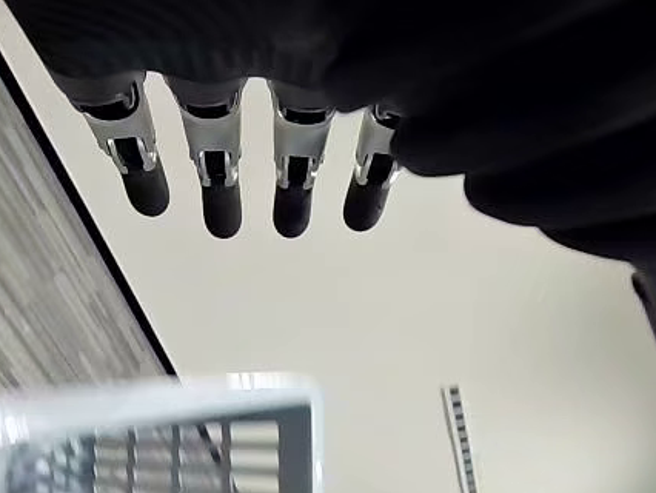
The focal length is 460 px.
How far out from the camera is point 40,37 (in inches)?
3.26

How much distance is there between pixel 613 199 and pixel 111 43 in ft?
0.302

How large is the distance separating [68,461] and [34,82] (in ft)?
5.245

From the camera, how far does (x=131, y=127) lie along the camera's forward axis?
0.407 ft

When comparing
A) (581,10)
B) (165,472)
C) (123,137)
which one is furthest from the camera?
(165,472)

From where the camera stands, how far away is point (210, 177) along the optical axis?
182 millimetres

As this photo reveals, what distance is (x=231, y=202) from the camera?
197 mm

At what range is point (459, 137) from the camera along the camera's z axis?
83 mm

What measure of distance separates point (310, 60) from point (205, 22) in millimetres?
17

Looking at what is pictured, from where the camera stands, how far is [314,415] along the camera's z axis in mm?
257

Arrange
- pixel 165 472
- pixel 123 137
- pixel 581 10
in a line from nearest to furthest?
pixel 581 10 < pixel 123 137 < pixel 165 472

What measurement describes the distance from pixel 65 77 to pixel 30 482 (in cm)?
31.9

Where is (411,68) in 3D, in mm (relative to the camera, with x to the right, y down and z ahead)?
(12, -25, 69)

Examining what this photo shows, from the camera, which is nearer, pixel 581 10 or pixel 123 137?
pixel 581 10

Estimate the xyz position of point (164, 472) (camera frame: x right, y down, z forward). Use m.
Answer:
(-0.110, 0.150, 0.294)

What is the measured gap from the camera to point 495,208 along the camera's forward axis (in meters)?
0.104

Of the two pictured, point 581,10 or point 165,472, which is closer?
point 581,10

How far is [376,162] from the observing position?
17.1 centimetres

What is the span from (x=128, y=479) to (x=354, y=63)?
0.332 metres

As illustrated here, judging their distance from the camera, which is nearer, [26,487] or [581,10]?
[581,10]

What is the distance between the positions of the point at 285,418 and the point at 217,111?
0.588ft

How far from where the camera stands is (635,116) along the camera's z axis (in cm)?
7.5

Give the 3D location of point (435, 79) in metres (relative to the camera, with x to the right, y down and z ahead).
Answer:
(0.016, -0.025, 0.073)
